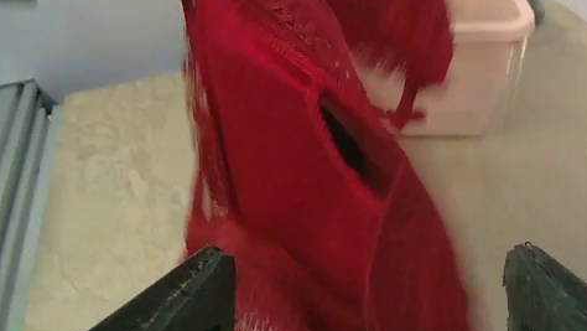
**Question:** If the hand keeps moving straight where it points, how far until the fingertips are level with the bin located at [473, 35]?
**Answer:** 31.9 cm.

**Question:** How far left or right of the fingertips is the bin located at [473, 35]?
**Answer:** Right 8.4 cm.

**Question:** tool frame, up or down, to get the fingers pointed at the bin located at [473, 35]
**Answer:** Down.

